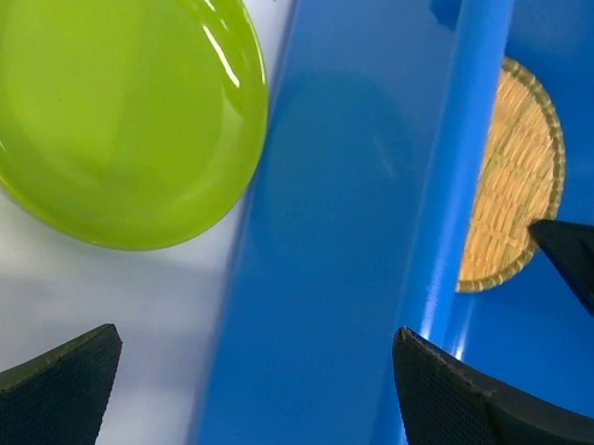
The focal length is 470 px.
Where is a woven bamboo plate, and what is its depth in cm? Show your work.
Pixel: (524, 162)
Endpoints: (499, 284), (541, 85)
Span in pixels = sqrt((541 - 499)^2 + (284 - 85)^2) = 203 px
True span ≈ 15.4 cm
Distance from the camera = focal length * true span / span in pixels = 470 * 15.4 / 203 = 35.7 cm
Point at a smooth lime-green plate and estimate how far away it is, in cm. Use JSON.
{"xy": [112, 102], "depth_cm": 21.4}
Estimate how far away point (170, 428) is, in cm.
26.6
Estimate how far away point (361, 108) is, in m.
0.207
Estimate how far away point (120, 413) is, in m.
0.243
